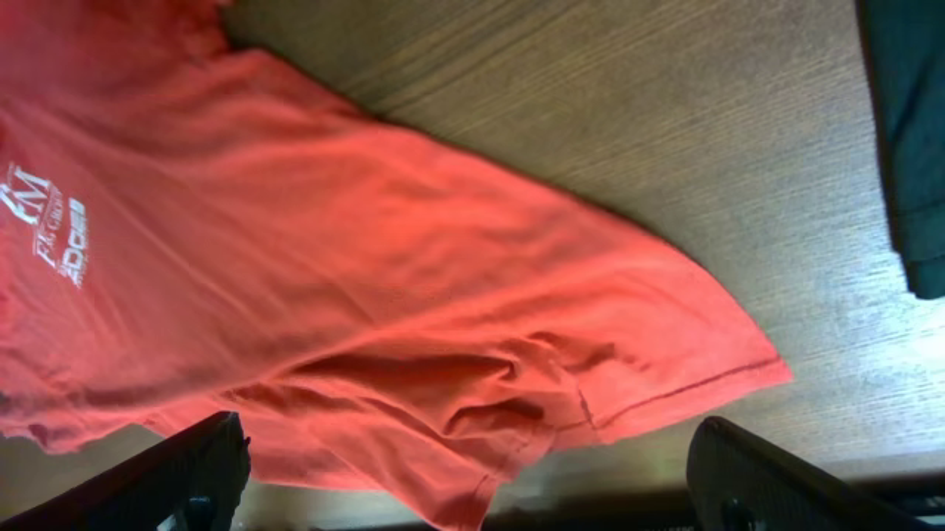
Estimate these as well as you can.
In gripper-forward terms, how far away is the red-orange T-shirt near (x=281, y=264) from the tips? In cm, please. 24.9 centimeters
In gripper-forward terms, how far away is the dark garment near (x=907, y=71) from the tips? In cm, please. 14.7 centimeters
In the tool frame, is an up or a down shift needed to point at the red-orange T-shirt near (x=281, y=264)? down
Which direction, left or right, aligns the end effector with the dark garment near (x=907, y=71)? right
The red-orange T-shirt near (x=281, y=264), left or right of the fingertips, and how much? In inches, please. 5.5 inches left
